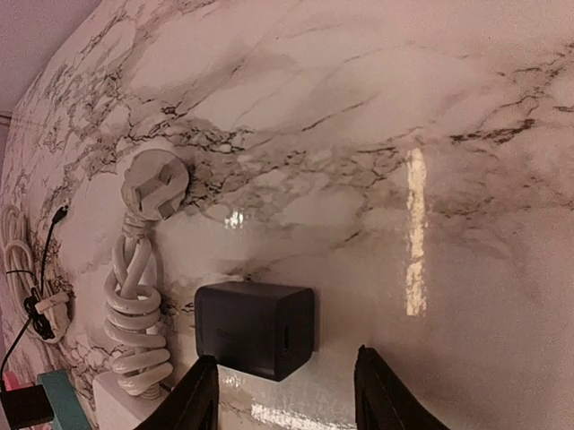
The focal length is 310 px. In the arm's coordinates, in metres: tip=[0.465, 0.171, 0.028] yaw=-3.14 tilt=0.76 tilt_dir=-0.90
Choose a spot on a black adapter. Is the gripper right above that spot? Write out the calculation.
Black adapter: pixel (254, 326)
Going straight down, the gripper lands at: (283, 369)
Gap right in the picture: about -0.004 m
Gap up in the picture: about 0.016 m
Picture right, in the arm's axes = (cos(yaw), sin(yaw)) = (cos(-3.14), sin(-3.14)) = (-1.000, -0.002)
Picture up, in the arm's axes = (-sin(yaw), cos(yaw)) = (0.002, -1.000)
Move = gap right * picture right + gap up * picture up = -0.004 * (-1.000, -0.002) + 0.016 * (0.002, -1.000) = (0.004, -0.016) m
Goal = tip + move = (0.465, 0.171) + (0.004, -0.016) = (0.469, 0.155) m
Length of the move = sqrt(0.004^2 + (-0.016)^2) = 0.016 m
Lined up (within 0.02 m)? 0.016 < 0.02, so yes
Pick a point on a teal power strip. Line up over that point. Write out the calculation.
Teal power strip: pixel (68, 412)
Going straight down, the gripper lands at: (283, 369)
Gap right in the picture: about -0.243 m
Gap up in the picture: about -0.125 m
Picture right, in the arm's axes = (cos(yaw), sin(yaw)) = (cos(-3.14), sin(-3.14)) = (-1.000, -0.002)
Picture up, in the arm's axes = (-sin(yaw), cos(yaw)) = (0.002, -1.000)
Move = gap right * picture right + gap up * picture up = -0.243 * (-1.000, -0.002) + (-0.125) * (0.002, -1.000) = (0.243, 0.125) m
Goal = tip + move = (0.465, 0.171) + (0.243, 0.125) = (0.708, 0.296) m
Length of the move = sqrt(0.243^2 + 0.125^2) = 0.273 m
Lined up already (within 0.02 m)? 0.273 >= 0.02, so no
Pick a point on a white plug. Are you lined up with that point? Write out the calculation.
White plug: pixel (154, 187)
Going straight down, the gripper lands at: (283, 369)
Gap right in the picture: about -0.065 m
Gap up in the picture: about 0.067 m
Picture right, in the arm's axes = (cos(yaw), sin(yaw)) = (cos(-3.14), sin(-3.14)) = (-1.000, -0.002)
Picture up, in the arm's axes = (-sin(yaw), cos(yaw)) = (0.002, -1.000)
Move = gap right * picture right + gap up * picture up = -0.065 * (-1.000, -0.002) + 0.067 * (0.002, -1.000) = (0.065, -0.067) m
Goal = tip + move = (0.465, 0.171) + (0.065, -0.067) = (0.530, 0.104) m
Length of the move = sqrt(0.065^2 + (-0.067)^2) = 0.093 m
Lined up (within 0.02 m)? 0.093 >= 0.02, so no
